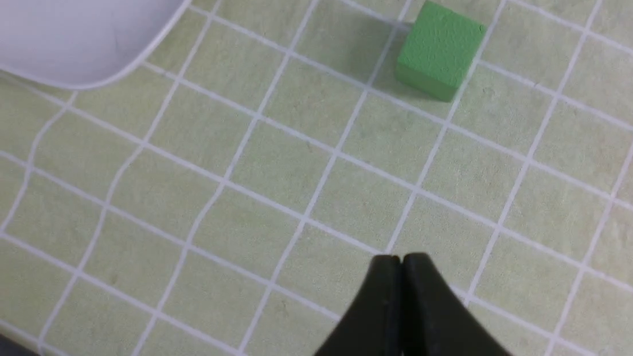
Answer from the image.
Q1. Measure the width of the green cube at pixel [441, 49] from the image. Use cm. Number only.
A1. 3.5

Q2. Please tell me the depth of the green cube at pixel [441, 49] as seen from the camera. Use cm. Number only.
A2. 26.3

